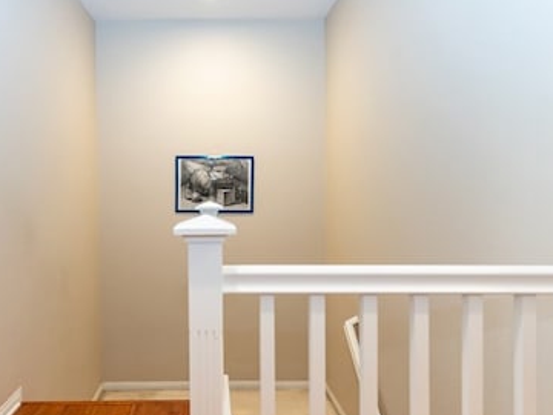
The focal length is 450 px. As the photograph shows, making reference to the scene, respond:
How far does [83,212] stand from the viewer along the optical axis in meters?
3.21

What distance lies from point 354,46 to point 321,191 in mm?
1232

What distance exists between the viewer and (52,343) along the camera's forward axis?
8.33ft

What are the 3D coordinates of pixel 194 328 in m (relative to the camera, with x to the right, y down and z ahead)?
(-0.20, 0.29, 1.06)

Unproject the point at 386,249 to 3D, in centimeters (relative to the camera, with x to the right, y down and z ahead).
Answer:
(58, 23, 258)

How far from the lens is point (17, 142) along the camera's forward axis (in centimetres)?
208

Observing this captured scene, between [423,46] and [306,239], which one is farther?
[306,239]

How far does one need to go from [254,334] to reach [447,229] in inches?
90.8

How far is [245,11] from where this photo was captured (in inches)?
140

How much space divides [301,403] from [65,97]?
2.83 metres

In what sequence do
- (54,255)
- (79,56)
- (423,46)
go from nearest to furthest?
(423,46) < (54,255) < (79,56)

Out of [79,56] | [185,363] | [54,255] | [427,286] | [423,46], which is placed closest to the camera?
[427,286]

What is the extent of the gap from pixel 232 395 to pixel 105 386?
1091mm

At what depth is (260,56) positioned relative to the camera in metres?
3.77

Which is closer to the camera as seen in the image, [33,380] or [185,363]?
[33,380]

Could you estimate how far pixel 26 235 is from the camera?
86.4 inches

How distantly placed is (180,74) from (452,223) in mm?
2576

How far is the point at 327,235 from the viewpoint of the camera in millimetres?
3811

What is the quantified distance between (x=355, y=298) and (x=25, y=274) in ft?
6.49

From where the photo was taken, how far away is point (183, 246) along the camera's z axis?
364cm

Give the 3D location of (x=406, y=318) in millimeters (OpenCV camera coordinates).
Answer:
(584, 516, 2227)

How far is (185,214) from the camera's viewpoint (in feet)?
12.1
